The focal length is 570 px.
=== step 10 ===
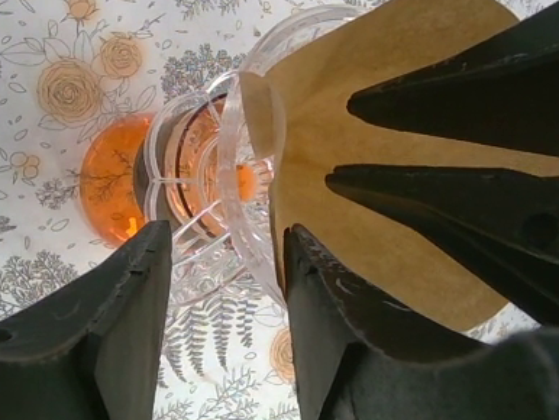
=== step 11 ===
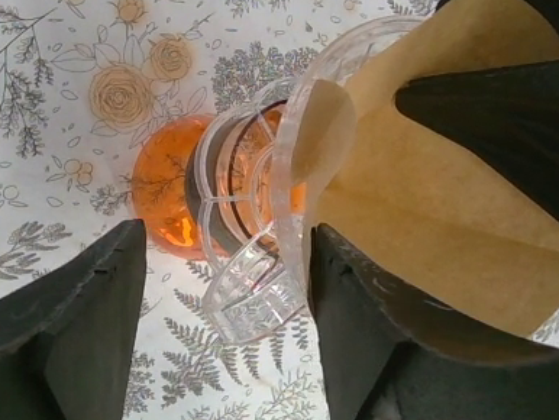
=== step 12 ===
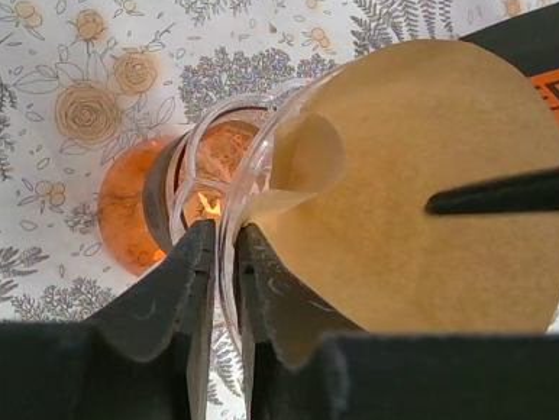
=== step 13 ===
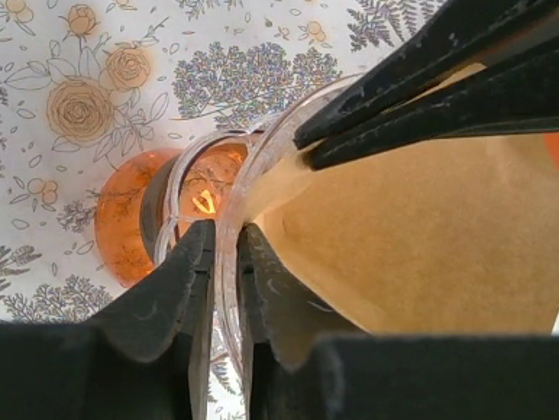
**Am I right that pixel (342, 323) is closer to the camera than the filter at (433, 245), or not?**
yes

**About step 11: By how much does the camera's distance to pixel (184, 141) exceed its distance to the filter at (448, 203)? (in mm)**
approximately 155 mm

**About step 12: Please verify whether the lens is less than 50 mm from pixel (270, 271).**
no

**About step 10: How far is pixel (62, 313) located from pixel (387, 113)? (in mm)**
approximately 113 mm

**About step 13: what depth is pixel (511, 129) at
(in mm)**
approximately 115 mm

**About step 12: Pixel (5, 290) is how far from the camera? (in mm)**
approximately 302 mm

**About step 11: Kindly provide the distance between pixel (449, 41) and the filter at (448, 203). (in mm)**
approximately 55 mm

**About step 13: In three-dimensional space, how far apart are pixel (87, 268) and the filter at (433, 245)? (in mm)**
approximately 223 mm

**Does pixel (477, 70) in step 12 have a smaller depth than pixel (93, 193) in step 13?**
yes

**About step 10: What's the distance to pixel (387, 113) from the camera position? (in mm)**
approximately 166 mm

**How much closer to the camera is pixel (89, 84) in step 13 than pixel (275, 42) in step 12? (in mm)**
66 mm

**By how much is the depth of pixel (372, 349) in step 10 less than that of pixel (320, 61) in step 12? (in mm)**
341 mm

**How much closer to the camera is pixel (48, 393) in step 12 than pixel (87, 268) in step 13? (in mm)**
288 mm

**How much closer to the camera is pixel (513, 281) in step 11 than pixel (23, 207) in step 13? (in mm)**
117 mm

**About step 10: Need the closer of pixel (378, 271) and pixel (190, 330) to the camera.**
pixel (378, 271)

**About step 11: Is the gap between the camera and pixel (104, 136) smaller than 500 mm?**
yes

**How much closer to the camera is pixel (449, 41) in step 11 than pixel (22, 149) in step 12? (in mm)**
137 mm

